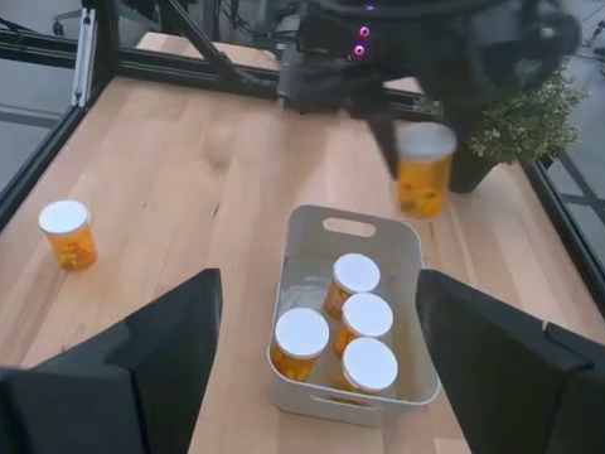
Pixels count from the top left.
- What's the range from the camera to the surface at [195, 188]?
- approx. 53.0 cm
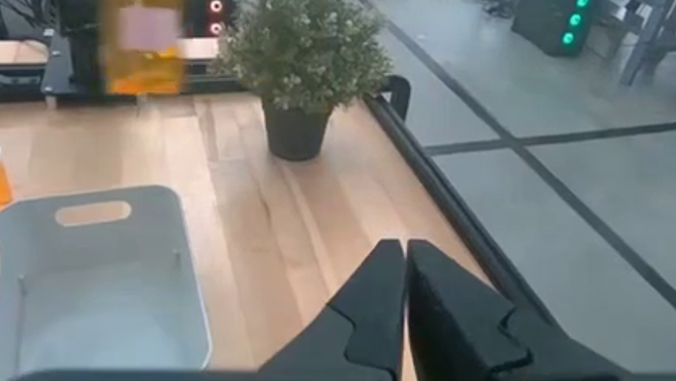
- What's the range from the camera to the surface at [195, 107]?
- approx. 70.7 cm
